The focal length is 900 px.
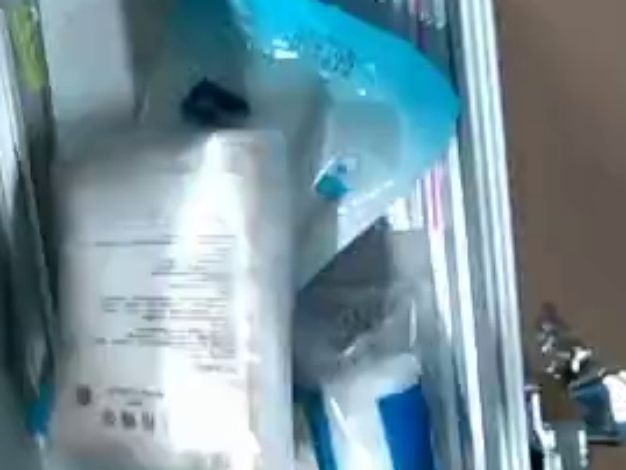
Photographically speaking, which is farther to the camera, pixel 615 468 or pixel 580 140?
pixel 615 468

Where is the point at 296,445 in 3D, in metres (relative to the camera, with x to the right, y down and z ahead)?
(-0.006, 0.063, 0.276)

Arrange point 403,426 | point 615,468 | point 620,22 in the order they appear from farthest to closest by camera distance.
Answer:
1. point 615,468
2. point 620,22
3. point 403,426

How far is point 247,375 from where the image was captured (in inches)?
10.05

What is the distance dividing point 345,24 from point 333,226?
0.059m

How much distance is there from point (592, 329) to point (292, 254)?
4.00 inches

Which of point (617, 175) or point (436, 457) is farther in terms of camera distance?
point (617, 175)

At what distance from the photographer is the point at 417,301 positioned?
0.281 m

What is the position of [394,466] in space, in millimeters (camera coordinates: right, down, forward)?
(21, 63, 256)

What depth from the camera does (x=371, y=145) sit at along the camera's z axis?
0.260 m

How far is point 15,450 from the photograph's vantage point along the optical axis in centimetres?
29.4

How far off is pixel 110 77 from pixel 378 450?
5.66 inches

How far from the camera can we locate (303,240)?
27.2cm

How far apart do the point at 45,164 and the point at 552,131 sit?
16.4 cm

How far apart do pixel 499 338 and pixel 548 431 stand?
0.020 m

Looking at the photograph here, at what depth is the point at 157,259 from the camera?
0.255m

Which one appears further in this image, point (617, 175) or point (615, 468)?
point (615, 468)

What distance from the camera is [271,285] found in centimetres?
25.4

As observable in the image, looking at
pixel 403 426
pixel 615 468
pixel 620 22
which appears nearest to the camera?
pixel 403 426

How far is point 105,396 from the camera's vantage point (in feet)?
0.871

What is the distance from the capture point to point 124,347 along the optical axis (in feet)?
0.858

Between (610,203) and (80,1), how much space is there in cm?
17.9

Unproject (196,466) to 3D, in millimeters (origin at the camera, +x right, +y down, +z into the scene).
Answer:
(-34, 67, 263)
